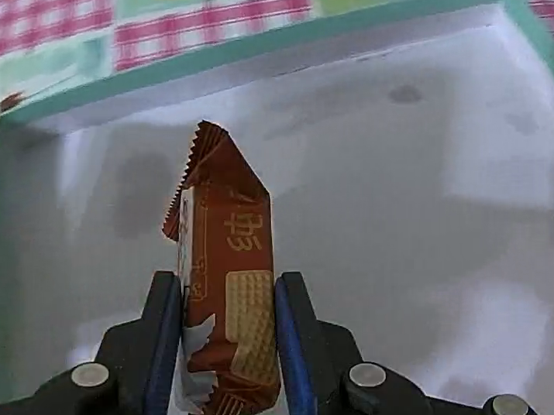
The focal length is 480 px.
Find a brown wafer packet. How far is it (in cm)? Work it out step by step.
Location: (233, 272)
Edges: (179, 274), (273, 269)
Span in the image = √((273 - 179)² + (274 - 269)²) = 94 px
Physical span ≈ 2.3 cm
Distance from the camera = focal length · physical span / span in the image = 480 · 2.3 / 94 = 11.7 cm
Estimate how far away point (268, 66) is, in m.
0.242
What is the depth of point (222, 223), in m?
0.121
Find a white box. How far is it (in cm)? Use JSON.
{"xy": [446, 234], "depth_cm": 19.1}
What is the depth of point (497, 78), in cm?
22.3
